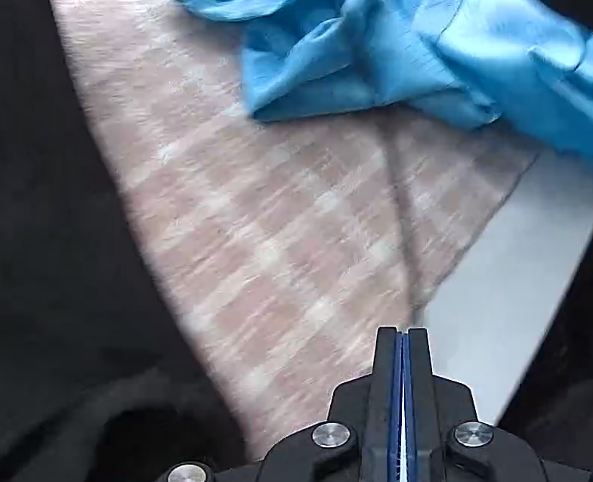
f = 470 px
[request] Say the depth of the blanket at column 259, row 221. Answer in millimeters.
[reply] 208 millimeters.
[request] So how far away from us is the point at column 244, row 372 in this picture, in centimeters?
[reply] 17.8 centimeters.
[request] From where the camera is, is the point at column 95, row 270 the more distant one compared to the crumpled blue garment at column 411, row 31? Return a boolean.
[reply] False
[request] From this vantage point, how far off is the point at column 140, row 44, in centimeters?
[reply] 23.9 centimeters.
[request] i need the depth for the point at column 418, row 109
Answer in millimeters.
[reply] 260 millimeters.
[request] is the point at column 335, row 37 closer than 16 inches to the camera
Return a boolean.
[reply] True
